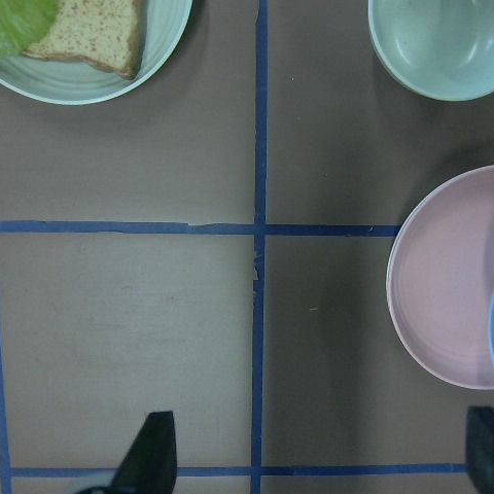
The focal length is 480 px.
Q: Checking alignment with the pink plate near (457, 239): does the arm go left or right?
1. right
2. left
A: 1. right
Q: How much reach is still needed along the approach axis to get level with the pink plate?
1. 14 centimetres
2. 57 centimetres
3. 28 centimetres
4. 116 centimetres
A: 3. 28 centimetres
Q: I'm the arm. In my wrist camera, how far is the pink plate above or below where I'm pointing?
1. 4 centimetres down
2. 4 centimetres up
A: 2. 4 centimetres up
